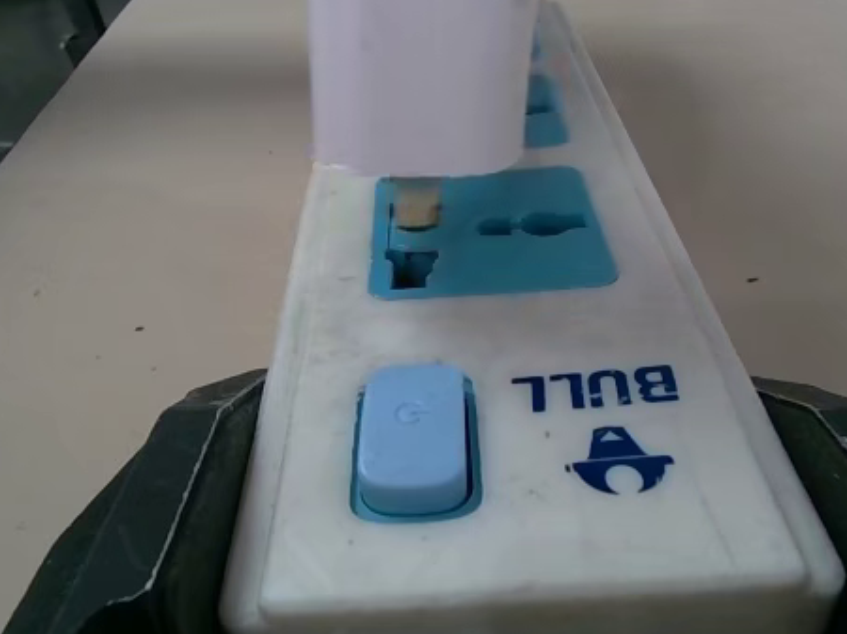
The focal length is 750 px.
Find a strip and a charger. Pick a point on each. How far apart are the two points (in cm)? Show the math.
Strip: pixel (495, 439), depth ≈ 7.3 cm
Charger: pixel (422, 12), depth ≈ 6.4 cm
Gap across the image ≈ 3.9 cm
Depth gap = 7.3 - 6.4 = 0.9 cm
Straight-line distance = √(gap across the image² + depth gap²) = √(3.9² + 0.9²) = 4.0 cm
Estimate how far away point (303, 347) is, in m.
0.084
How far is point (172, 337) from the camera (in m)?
0.151
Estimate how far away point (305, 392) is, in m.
0.078
